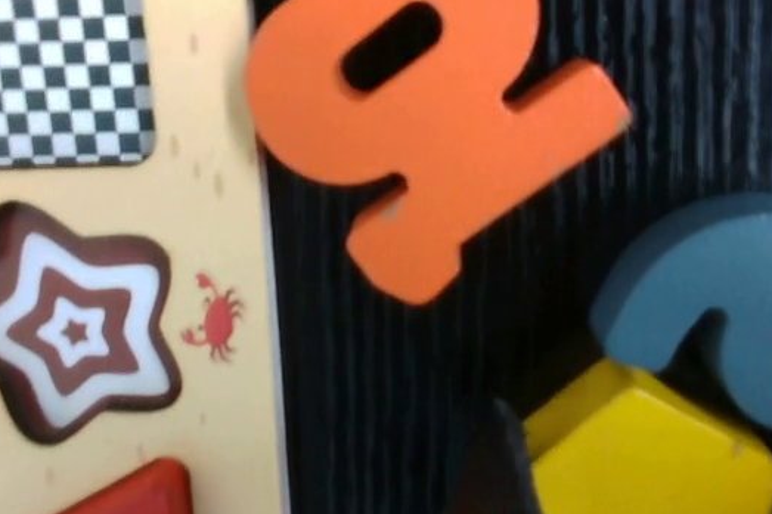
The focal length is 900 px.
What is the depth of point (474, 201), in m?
0.110
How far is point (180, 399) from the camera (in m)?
0.126
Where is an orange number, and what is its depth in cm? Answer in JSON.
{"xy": [431, 99], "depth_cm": 10.8}
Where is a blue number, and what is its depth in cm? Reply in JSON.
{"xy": [719, 306], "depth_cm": 10.9}
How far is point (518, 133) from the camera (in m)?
0.108
